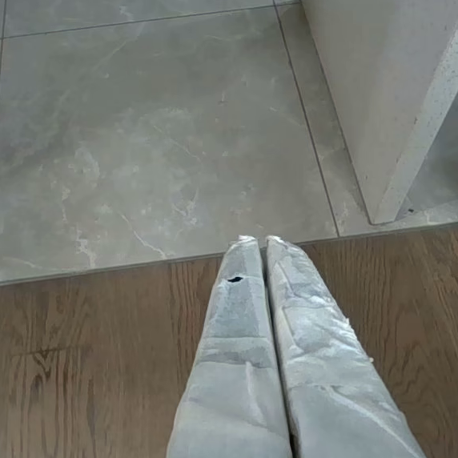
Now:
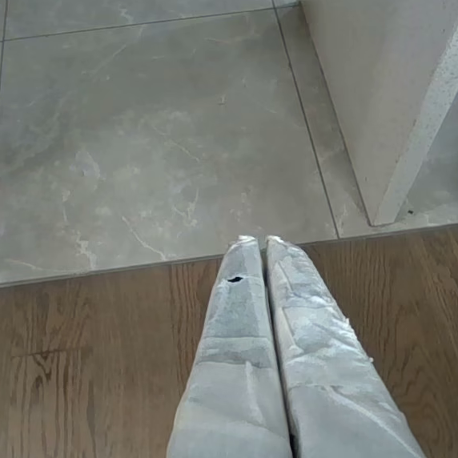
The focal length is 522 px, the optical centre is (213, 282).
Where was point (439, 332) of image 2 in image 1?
[439, 331]
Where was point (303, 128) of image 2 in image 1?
[304, 126]
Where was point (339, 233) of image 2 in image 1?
[339, 231]
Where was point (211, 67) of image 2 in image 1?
[211, 65]
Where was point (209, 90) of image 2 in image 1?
[209, 87]
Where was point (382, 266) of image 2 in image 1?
[382, 264]
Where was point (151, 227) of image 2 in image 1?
[151, 226]
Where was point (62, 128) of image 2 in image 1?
[62, 126]
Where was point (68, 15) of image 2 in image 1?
[67, 12]
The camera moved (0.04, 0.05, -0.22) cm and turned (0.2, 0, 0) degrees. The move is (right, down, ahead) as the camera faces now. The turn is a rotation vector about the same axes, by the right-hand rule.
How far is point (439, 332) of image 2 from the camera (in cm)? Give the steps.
In image 1: (439, 331)
Lens distortion: small
Corrected for the turn = (439, 331) rotated by (-0.2, 0, 0) degrees = (439, 333)
Disparity in y = 333 - 332 = 1 px, too small to triangulate
Depth: about 81.3 cm
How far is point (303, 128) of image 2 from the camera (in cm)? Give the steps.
In image 1: (304, 126)
Lens distortion: small
Corrected for the turn = (304, 126) rotated by (-0.2, 0, 0) degrees = (304, 128)
Disparity in x = 304 - 303 = 1 px, too small to triangulate
Depth: about 100.4 cm
